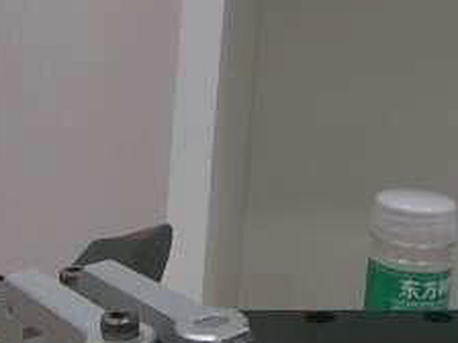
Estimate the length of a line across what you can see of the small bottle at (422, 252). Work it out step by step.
Actual span ≈ 3.7 cm
Edge pixels: (371, 247), (452, 256)
Span in the image = √((452 − 371)² + (256 − 247)²) = 81 px
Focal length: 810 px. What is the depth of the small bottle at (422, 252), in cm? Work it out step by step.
Distance = focal length × actual span / span in the image = 810 × 3.7 / 81 = 37.0 cm
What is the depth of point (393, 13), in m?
0.578
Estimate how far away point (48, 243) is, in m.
0.602
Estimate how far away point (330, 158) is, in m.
0.584
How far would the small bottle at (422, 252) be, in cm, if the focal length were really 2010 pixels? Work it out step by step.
Distance = focal length × actual span / span in the image = 2010 × 3.7 / 81 = 91.8 cm
